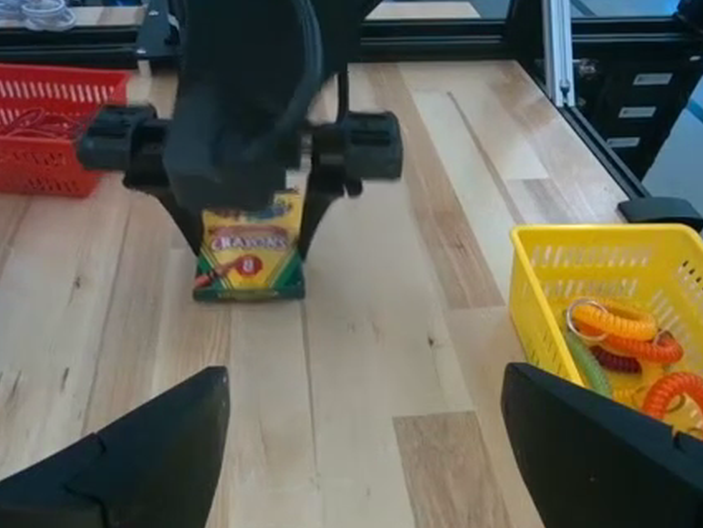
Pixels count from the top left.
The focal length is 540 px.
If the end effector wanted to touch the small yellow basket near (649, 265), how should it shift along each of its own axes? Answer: The fingertips will meet the small yellow basket near (649, 265) after a gripper-frame move of 18.9 cm right, 4.0 cm down and 21.9 cm forward.
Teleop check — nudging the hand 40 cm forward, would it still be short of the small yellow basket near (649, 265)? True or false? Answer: False.
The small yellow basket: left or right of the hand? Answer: With respect to the fingers, the small yellow basket is located on the right.
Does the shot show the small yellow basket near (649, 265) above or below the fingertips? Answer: The small yellow basket near (649, 265) appears above the fingertips in the shot.
